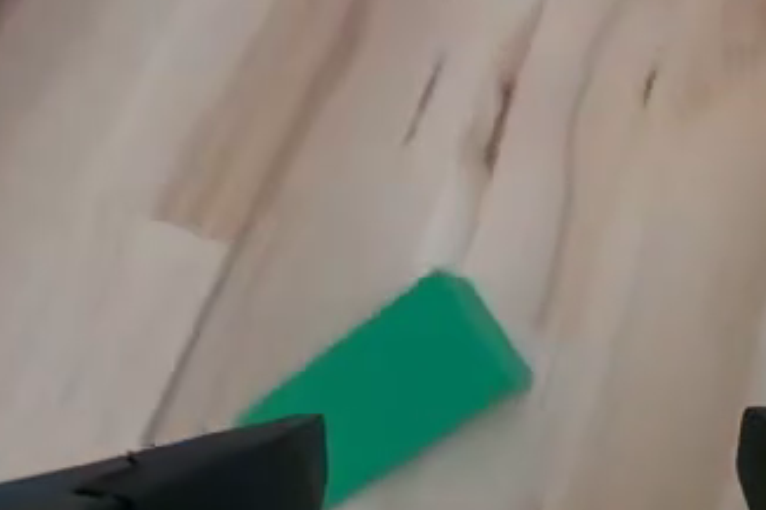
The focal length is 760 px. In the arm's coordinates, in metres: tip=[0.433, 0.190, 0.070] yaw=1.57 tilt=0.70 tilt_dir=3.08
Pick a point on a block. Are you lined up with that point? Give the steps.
Block: pixel (398, 391)
Where the gripper would land if lowered straight down: (493, 500)
Offset right in the image: about -0.022 m
Offset up in the image: about 0.022 m
Image right, in the arm's axes = (cos(yaw), sin(yaw)) = (cos(1.57), sin(1.57)) = (0.001, 1.000)
Image up, in the arm's axes = (-sin(yaw), cos(yaw)) = (-1.000, 0.001)
Move = offset right * image right + offset up * image up = -0.022 * (0.001, 1.000) + 0.022 * (-1.000, 0.001) = (-0.022, -0.022) m
New position = tip + move = (0.433, 0.190) + (-0.022, -0.022) = (0.411, 0.168) m
Distance to move = sqrt((-0.022)^2 + (-0.022)^2) = 0.031 m
Lined up (within 0.02 m)? 0.031 >= 0.02, so no
